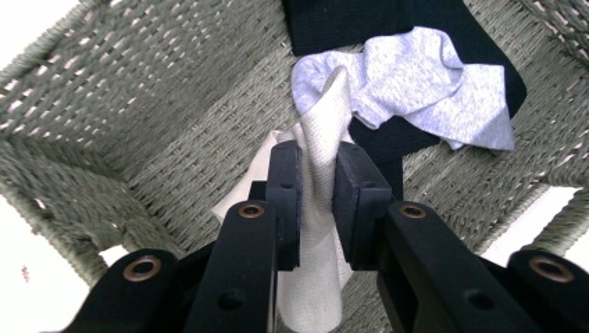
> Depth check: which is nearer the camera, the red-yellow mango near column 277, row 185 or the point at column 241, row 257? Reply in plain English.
I can't answer that: there isn't a red-yellow mango in the photo.
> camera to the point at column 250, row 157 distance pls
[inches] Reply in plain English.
I'd estimate 10.4 inches.
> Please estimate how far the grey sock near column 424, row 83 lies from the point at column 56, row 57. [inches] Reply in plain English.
They're about 9.7 inches apart.
